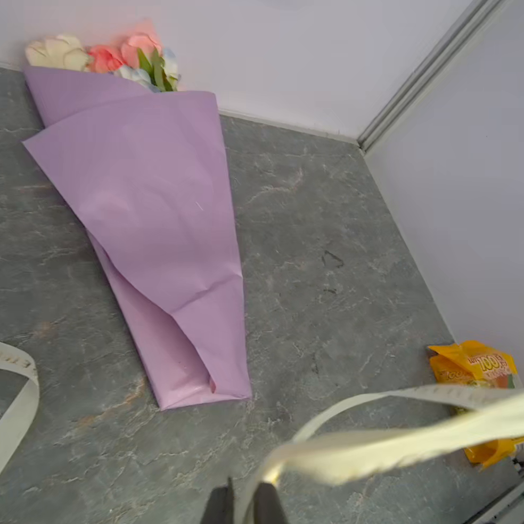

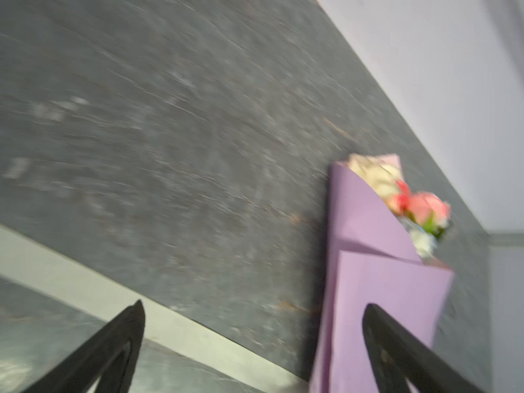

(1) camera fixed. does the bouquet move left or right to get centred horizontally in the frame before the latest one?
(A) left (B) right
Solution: B
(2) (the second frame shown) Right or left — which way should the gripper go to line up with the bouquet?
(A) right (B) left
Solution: A
